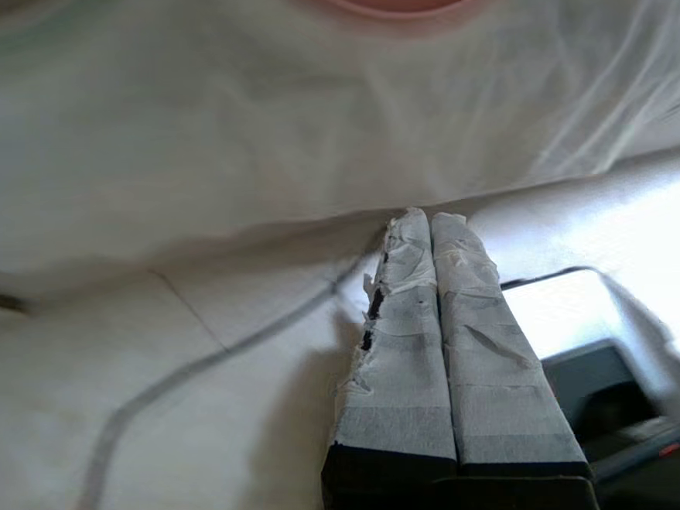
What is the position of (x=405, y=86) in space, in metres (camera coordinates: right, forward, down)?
(0.047, 0.348, -0.117)

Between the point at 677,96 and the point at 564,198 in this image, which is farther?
the point at 564,198

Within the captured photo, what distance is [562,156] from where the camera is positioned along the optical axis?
49.7cm

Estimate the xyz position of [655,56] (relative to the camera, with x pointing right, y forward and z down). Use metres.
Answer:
(0.280, 0.420, -0.176)

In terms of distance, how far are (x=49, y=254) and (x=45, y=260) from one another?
0.056ft

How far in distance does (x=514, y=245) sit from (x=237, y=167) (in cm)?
57.6

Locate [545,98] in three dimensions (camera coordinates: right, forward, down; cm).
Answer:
(17.2, 40.5, -13.0)

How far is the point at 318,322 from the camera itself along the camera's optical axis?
2.512 ft

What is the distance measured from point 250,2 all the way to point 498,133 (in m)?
0.224

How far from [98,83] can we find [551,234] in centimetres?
72.6

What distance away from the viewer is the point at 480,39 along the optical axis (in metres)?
0.348

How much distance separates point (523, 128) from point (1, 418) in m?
0.712

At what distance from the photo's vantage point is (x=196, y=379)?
2.368ft

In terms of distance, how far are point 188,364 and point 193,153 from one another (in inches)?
18.10

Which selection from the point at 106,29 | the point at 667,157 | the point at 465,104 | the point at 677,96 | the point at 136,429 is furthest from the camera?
the point at 667,157

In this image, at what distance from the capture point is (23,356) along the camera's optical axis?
27.28 inches

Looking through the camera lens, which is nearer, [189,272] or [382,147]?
[382,147]

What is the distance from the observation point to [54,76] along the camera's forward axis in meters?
0.283

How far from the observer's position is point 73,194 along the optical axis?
0.327 metres

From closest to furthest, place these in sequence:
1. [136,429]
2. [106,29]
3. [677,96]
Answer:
1. [106,29]
2. [677,96]
3. [136,429]

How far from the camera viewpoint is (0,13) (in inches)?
10.84

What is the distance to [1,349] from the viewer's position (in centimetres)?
69.1
